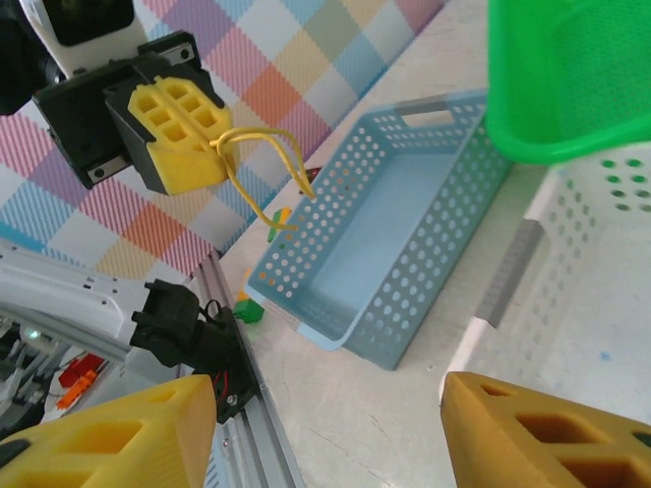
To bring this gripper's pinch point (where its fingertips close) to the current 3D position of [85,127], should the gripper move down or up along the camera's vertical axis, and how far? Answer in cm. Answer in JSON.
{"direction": "up", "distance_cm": 10.0}

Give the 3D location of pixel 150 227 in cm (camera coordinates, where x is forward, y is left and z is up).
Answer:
(78.2, 33.5, 3.6)

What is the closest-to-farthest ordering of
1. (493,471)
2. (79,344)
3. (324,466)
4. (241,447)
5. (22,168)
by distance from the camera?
1. (493,471)
2. (324,466)
3. (241,447)
4. (22,168)
5. (79,344)

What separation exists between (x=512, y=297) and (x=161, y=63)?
26.1cm

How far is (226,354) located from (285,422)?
0.483ft

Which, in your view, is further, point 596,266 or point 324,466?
point 324,466

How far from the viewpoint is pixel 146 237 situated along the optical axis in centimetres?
78.8

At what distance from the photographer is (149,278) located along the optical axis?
82.2 centimetres

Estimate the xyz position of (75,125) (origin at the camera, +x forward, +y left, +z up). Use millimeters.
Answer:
(215, 133, 65)

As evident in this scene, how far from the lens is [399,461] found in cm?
32.8

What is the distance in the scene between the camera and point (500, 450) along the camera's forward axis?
64 mm

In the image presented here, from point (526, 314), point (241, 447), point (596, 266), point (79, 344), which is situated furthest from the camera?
point (79, 344)

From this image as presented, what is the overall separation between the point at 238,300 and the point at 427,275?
329mm

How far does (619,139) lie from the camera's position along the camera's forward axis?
253 millimetres

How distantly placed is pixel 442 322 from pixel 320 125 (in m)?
0.57

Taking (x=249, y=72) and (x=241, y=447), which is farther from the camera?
(x=249, y=72)

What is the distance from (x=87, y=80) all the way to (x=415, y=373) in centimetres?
33.0

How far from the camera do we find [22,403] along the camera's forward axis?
45.12 inches

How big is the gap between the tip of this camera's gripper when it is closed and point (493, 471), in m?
0.04

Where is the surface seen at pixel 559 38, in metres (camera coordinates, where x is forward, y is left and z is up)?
(0.480, -0.290, 0.252)

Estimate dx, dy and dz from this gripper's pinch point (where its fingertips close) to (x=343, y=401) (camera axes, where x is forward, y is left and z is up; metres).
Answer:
(0.307, -0.021, -0.121)

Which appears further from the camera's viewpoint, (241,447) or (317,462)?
(241,447)

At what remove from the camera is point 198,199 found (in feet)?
2.61

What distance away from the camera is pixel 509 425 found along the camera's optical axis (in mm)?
66

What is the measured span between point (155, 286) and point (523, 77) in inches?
18.81

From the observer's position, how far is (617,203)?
298 mm

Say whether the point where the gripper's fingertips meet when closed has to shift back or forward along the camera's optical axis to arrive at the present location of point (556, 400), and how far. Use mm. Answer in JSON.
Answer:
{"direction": "back", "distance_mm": 19}
